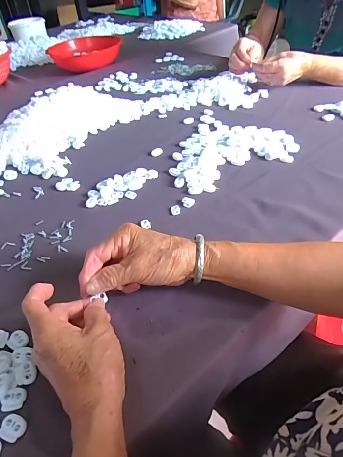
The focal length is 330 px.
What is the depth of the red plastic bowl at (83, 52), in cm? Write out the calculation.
Edges: (46, 53), (121, 40)
Actual size ≈ 24.9 cm
Size in pixels = sqrt((121 - 46)^2 + (53 - 40)^2) = 76 px
Depth = focal length * actual size / size in pixels = 330 * 24.9 / 76 = 108.1 cm
